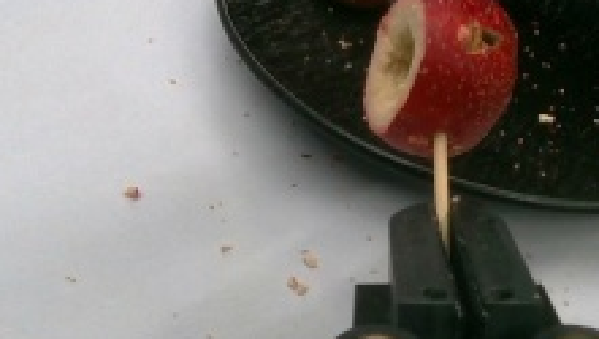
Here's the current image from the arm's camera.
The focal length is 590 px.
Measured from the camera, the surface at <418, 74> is 8 centimetres away.
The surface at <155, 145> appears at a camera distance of 18 centimetres.
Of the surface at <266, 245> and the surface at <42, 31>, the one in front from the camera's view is the surface at <266, 245>.
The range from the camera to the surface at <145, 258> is 16 centimetres.
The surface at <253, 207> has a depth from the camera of 17 centimetres.
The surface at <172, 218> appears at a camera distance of 17 centimetres.
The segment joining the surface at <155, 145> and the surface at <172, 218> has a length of 3 centimetres.
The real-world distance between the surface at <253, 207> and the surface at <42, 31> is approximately 11 centimetres.
